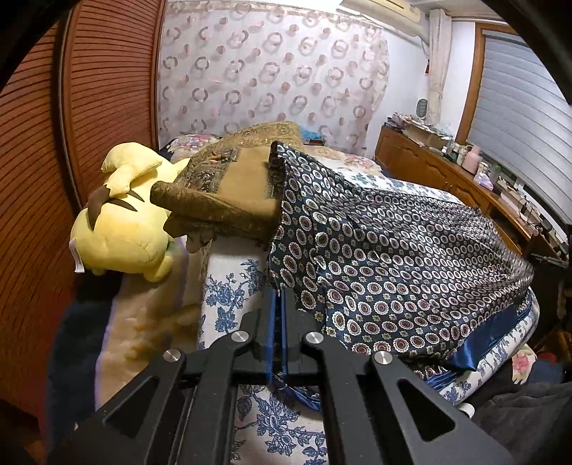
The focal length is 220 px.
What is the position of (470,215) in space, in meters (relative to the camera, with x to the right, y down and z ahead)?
(0.453, -0.062, 0.381)

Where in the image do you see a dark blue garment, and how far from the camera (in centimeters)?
[393, 258], 24.3 centimeters

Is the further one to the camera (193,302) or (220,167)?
(193,302)

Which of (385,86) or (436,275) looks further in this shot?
(385,86)

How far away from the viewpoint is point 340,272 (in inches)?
8.46

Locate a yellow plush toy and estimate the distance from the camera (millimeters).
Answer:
(122, 222), 332 millimeters

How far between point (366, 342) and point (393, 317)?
4.1 cm

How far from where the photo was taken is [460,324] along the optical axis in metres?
0.15

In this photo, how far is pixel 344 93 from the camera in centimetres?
166.8

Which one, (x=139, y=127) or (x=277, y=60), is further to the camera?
(x=277, y=60)

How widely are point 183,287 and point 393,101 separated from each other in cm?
242.7

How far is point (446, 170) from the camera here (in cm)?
119.9

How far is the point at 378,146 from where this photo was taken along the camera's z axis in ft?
6.67

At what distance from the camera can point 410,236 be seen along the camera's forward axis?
0.27m

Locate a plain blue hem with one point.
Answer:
(476, 351)

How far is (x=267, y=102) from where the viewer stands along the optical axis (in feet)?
5.59

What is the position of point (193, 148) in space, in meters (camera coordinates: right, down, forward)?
(-0.486, -0.514, 1.088)

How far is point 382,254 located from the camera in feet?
0.80

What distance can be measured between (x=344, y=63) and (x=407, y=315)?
7.140 ft

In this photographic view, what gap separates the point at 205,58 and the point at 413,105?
212.9 centimetres

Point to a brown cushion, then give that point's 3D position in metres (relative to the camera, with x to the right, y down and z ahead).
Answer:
(229, 186), at (-0.058, -0.061, 0.239)
